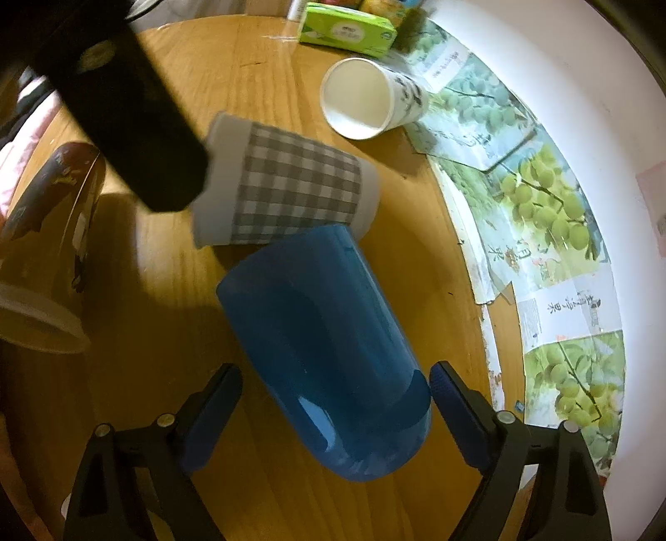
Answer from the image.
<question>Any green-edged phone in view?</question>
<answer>No.</answer>
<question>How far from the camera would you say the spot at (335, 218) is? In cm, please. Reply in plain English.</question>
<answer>The estimated depth of the spot at (335, 218) from the camera is 11.8 cm.</answer>
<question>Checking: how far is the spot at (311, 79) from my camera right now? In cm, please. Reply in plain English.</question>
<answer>In this image, the depth of the spot at (311, 79) is roughly 20.6 cm.</answer>
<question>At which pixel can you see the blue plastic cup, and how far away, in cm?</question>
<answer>(329, 345), 8.9 cm</answer>
